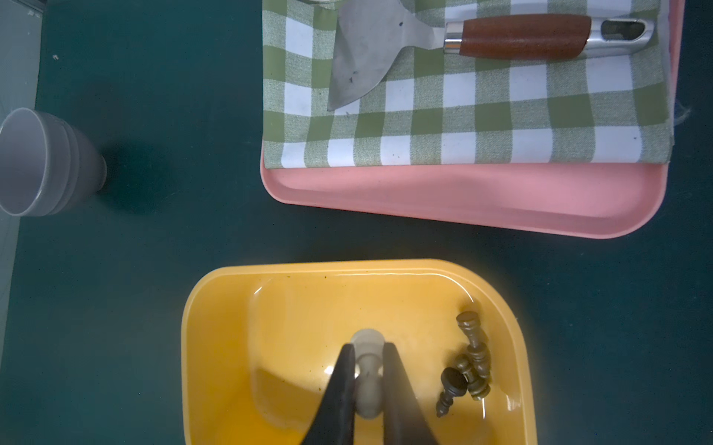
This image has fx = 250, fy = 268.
(1) How far away does the surface at x=358, y=289 sit from the point where this was shot?
Options: 38.7 cm | 22.8 cm
Solution: 22.8 cm
(2) How far away does the surface at x=207, y=106 sit from the point where this was shot?
Options: 29.6 cm | 58.4 cm
Solution: 29.6 cm
(3) How far away does the surface at x=303, y=105 sit from the point where this was shot?
Options: 23.6 cm | 107.6 cm | 50.4 cm | 229.8 cm
Solution: 23.6 cm
(4) How far away does the surface at x=638, y=46 sit from the point where this was shot?
Options: 10.3 cm | 15.8 cm | 24.2 cm
Solution: 15.8 cm
(5) How far away does the surface at x=103, y=250 sit from the point where this was shot?
Options: 284.8 cm | 69.3 cm | 34.2 cm | 140.5 cm
Solution: 34.2 cm
(6) How far away does the surface at x=181, y=127 sit from the point where this was shot?
Options: 30.7 cm | 49.0 cm
Solution: 30.7 cm
